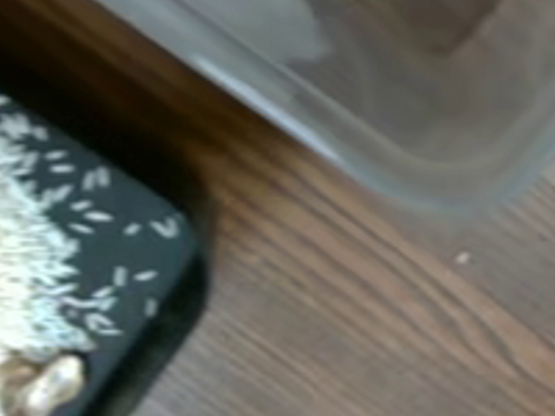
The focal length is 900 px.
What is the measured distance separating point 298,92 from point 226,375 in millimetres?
148

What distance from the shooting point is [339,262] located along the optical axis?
27.7 centimetres

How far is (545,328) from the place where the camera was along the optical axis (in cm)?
27.2

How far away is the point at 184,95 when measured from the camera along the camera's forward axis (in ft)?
0.88

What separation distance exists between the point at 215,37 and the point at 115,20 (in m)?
0.10

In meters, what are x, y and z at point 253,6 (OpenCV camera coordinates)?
(-0.005, -0.053, 0.251)

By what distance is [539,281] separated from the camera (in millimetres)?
267

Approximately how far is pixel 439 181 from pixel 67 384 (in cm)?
17.4

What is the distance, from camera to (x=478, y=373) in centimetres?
28.1

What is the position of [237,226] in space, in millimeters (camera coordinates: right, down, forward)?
(-10, 6, 278)

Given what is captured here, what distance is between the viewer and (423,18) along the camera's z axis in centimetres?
24.8

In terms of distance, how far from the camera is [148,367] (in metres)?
0.29

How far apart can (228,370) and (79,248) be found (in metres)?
0.06

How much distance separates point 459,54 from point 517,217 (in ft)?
0.17

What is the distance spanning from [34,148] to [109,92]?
0.03 m

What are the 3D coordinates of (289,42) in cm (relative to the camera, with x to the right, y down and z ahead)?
(0.5, -4.5, 25.4)

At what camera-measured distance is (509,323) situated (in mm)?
274

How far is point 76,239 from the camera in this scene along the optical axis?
28.4cm
